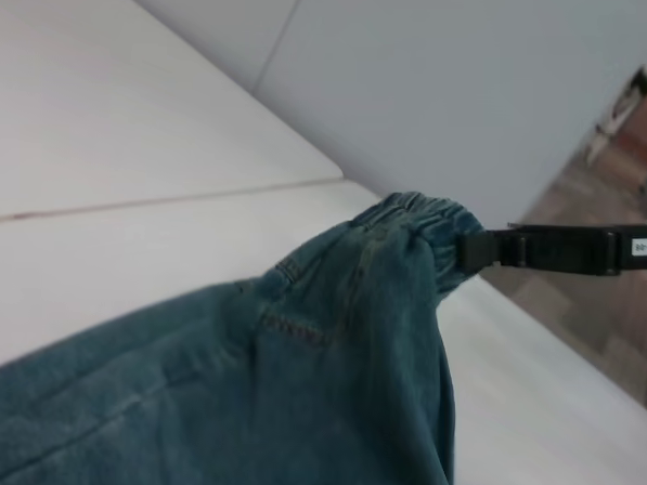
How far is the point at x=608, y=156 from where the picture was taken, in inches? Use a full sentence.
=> The point at x=608, y=156 has a depth from the camera of 267.4 inches.
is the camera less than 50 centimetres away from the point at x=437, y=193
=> no
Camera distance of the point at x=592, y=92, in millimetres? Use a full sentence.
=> The range from the camera to the point at x=592, y=92 is 688 millimetres.
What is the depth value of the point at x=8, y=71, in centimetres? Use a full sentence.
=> In camera coordinates, the point at x=8, y=71 has a depth of 57.3 centimetres.
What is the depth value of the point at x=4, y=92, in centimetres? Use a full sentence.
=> The point at x=4, y=92 is at a depth of 54.1 centimetres.
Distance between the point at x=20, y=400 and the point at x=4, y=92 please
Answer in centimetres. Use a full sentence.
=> The distance of the point at x=20, y=400 from the point at x=4, y=92 is about 33.4 centimetres.
